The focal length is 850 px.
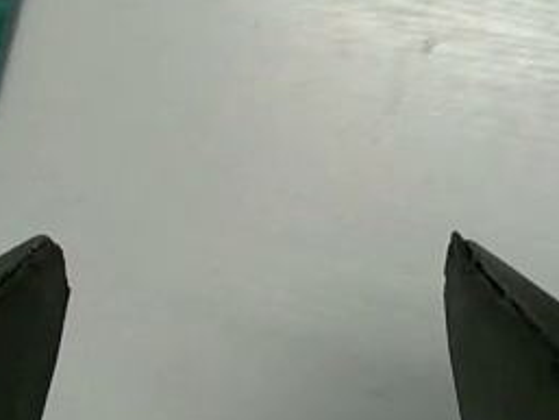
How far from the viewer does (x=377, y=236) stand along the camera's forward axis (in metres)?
0.32

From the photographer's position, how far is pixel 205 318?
1.097 ft

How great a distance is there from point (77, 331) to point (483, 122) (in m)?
0.18

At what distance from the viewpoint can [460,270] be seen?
0.460ft

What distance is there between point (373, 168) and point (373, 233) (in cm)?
2.4

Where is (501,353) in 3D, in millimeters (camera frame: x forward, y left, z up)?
(112, -29, -19)

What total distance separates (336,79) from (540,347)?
230 mm

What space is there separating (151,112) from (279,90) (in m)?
0.05

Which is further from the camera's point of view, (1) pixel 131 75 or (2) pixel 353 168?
(1) pixel 131 75

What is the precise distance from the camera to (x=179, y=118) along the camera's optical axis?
333mm

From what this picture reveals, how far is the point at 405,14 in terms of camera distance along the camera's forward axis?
31.0 cm

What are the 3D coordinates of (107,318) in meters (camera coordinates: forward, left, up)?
(0.345, 0.069, -0.043)

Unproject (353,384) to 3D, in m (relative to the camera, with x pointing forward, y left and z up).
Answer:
(0.321, -0.028, -0.064)

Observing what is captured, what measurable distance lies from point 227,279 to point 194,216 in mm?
28

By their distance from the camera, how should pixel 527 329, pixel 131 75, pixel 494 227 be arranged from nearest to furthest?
1. pixel 527 329
2. pixel 494 227
3. pixel 131 75

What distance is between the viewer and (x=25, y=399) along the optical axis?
0.424ft

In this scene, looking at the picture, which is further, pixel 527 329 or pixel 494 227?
pixel 494 227

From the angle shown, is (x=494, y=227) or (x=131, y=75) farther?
(x=131, y=75)

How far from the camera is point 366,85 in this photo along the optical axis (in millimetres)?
314

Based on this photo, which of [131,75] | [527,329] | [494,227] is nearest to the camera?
[527,329]

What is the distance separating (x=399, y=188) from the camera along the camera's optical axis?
31.3cm

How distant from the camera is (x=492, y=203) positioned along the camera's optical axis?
30.5 centimetres

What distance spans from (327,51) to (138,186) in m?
0.09
